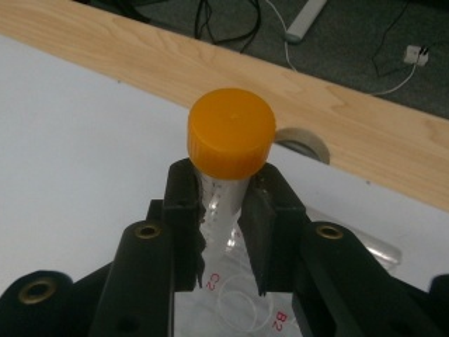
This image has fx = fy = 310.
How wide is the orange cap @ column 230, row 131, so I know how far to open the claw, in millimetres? 16 millimetres, roughly.
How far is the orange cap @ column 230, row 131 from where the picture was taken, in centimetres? 5.7 centimetres from the camera.
